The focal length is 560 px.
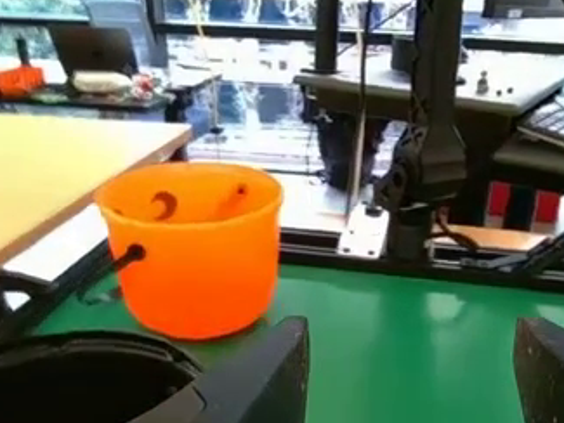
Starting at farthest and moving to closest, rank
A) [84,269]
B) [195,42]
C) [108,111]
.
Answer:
[195,42], [108,111], [84,269]

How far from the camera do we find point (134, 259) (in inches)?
19.21

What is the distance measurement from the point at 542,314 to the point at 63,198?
656 mm

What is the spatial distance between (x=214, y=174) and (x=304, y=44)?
287.5 centimetres

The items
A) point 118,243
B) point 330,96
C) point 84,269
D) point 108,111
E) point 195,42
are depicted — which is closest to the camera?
point 118,243

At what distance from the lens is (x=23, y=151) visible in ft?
3.43

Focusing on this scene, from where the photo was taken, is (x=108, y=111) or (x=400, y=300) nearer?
(x=400, y=300)

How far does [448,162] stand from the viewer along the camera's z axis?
2.003 ft

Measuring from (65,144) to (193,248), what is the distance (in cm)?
70.2

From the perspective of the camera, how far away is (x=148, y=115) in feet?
6.48

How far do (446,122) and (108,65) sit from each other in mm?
1884

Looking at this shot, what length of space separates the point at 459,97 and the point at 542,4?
196 millimetres

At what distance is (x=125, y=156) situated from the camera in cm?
103.0

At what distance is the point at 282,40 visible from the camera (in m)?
3.35

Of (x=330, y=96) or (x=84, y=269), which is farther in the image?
(x=330, y=96)

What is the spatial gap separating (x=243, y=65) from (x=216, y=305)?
10.014 ft

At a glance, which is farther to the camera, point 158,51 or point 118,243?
point 158,51

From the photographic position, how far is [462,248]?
0.69 meters

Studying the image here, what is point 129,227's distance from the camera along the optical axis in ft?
1.58

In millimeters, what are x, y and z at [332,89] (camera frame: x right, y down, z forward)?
(99, -233, 1087)

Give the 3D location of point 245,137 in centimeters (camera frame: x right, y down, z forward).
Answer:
(-21.4, -45.1, 354.4)

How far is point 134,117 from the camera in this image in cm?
196.1

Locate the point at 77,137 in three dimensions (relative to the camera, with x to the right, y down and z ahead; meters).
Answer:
(-0.391, -0.141, 1.140)
